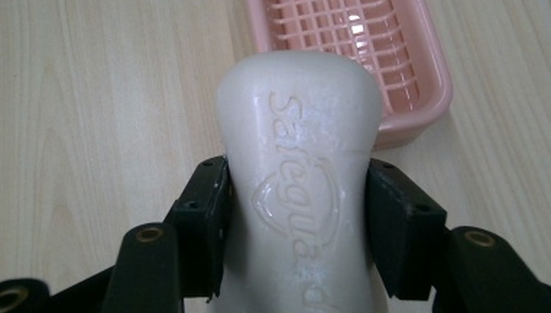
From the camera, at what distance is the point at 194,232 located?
65mm

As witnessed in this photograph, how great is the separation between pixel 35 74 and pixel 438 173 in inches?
9.49

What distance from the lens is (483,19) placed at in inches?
7.47

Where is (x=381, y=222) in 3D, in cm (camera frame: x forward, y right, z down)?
(7.4, 2.4, 1.5)

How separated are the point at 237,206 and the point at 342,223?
2.5 centimetres

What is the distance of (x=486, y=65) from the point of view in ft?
0.602

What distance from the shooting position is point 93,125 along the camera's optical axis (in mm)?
177

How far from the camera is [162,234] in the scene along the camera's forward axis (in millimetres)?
62

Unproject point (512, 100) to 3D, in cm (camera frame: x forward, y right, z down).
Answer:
(17.9, 13.2, -3.1)

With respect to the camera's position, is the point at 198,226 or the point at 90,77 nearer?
the point at 198,226

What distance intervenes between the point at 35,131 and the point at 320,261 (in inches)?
7.43

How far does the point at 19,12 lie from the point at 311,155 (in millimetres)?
231

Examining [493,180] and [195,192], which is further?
[493,180]

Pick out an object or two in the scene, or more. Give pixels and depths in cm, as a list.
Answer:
- soap (301, 171): 7.2 cm
- dish (391, 48): 16.7 cm

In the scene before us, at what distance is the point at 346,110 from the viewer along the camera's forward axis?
0.075 meters

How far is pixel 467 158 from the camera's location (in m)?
0.172

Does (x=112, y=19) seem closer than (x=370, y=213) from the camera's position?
No

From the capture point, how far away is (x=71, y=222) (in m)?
0.165
